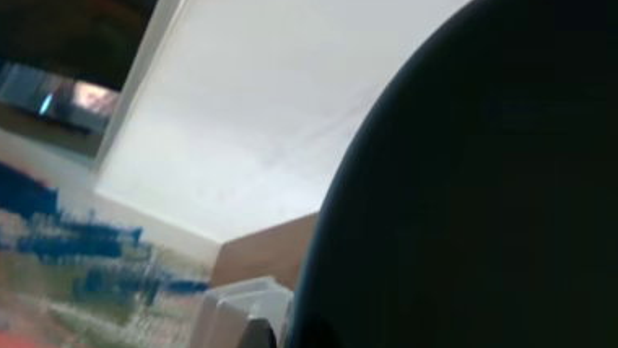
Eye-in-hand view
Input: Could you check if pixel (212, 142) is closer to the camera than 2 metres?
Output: yes
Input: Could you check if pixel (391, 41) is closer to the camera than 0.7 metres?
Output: yes
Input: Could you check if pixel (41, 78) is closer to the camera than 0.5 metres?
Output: no
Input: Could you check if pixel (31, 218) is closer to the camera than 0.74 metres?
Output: no
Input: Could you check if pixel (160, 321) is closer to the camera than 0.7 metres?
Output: no
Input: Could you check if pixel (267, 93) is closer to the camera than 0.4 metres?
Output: no
